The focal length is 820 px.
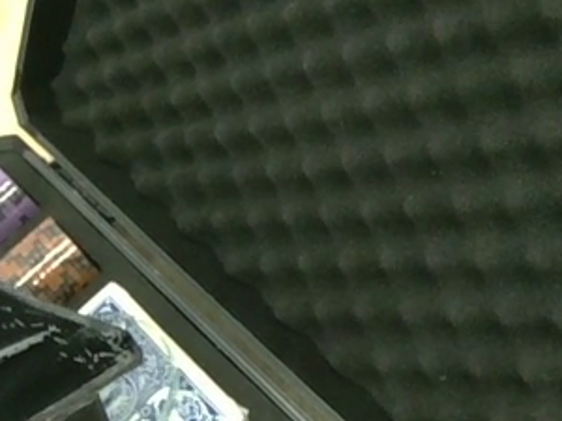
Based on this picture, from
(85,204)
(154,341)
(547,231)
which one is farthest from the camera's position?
(85,204)

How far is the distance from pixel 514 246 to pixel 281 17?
12.7cm

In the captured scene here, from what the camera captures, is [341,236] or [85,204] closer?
[341,236]

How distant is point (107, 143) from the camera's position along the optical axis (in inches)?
15.94

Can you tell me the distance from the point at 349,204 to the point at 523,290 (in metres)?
0.076

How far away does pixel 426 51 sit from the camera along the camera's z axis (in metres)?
0.277

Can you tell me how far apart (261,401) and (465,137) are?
134 millimetres

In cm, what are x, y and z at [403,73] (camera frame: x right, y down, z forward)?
(4.4, -4.8, 28.6)

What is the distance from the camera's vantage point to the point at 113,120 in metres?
0.403

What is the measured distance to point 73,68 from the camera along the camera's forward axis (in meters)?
0.416

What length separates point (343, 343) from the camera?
32.3 cm

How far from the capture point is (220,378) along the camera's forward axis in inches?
13.23

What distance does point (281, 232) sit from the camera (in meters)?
0.338

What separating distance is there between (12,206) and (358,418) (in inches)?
7.72

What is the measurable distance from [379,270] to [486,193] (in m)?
0.056

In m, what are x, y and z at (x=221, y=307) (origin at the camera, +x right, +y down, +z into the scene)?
(-0.024, 0.041, 0.344)

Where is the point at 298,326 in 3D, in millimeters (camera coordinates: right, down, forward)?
(8, 48, 337)

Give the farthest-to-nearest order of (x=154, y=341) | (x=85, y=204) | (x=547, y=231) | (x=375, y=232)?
(x=85, y=204)
(x=154, y=341)
(x=375, y=232)
(x=547, y=231)

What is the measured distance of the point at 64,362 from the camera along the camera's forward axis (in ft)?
0.872

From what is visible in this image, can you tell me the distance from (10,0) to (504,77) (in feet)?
1.332

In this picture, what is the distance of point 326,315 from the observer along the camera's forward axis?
325mm

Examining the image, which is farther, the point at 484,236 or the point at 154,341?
the point at 154,341
